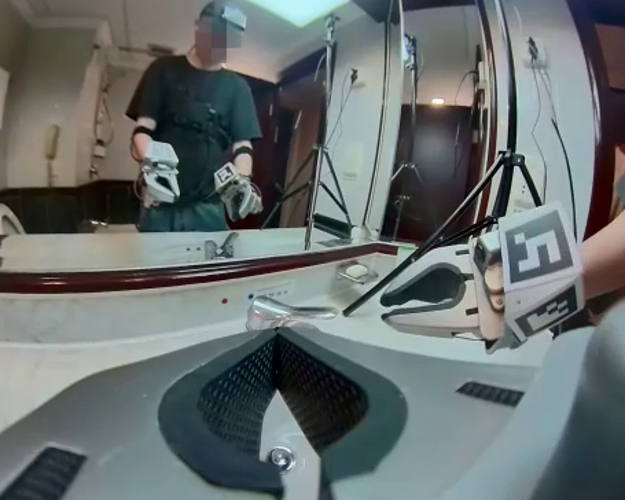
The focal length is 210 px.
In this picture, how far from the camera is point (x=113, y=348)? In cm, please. It's 22.4 cm away.
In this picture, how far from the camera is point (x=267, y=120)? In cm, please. It's 162.5 cm away.
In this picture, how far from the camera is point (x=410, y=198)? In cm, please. It's 88.8 cm away.
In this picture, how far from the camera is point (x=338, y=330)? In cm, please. It's 43.6 cm away.
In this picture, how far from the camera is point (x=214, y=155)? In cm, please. It's 73.7 cm away.
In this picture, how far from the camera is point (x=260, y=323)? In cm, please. It's 27.6 cm away.
